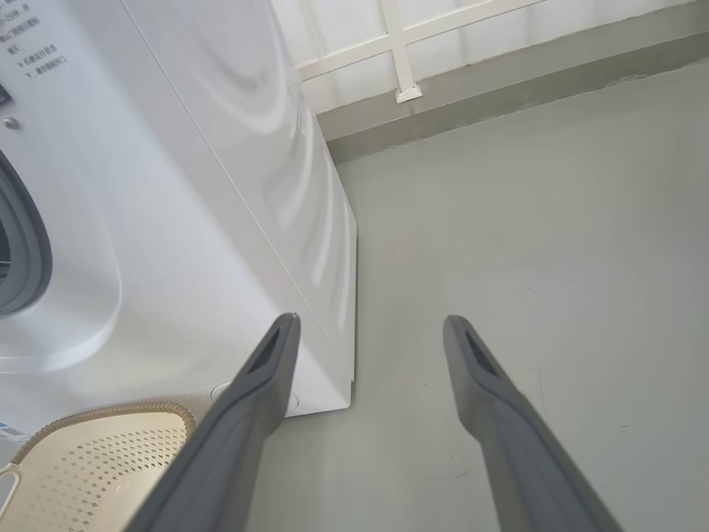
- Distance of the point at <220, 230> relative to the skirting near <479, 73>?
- roughly 921 millimeters
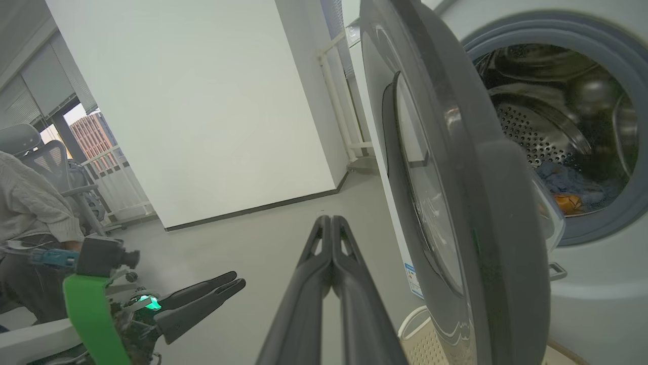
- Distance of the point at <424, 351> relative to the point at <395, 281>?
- roughly 279 millimeters
